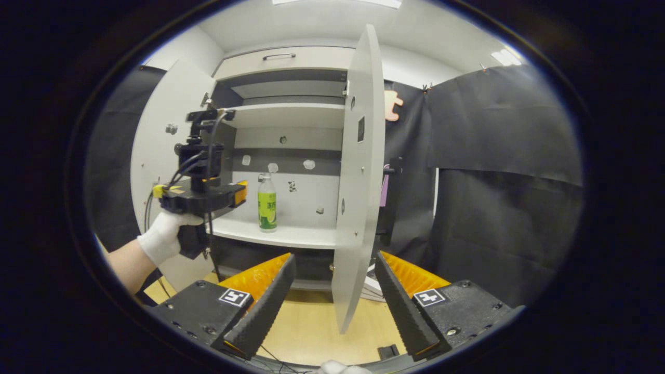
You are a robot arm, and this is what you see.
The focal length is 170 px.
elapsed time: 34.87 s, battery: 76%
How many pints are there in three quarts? Six pints
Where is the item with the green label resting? On a shelf inside the cabinet
Work out how far the bottle at (267, 203) is from the camera's viewpoint. I'd estimate 19.7 inches.
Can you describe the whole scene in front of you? A pale cabinet stands with its doors open, and a bottle with a green label sits on one of its shelves. On the left, a white-gloved hand holds a black gripper device, while two black and orange gripper jaws reach in from the bottom. Dark sheets cover the walls at the sides, and the floor is light-coloured wood.
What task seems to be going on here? Someone seems to be using hand-held grippers to handle a bottle in an open cabinet.
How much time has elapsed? 34.87 seconds have elapsed.
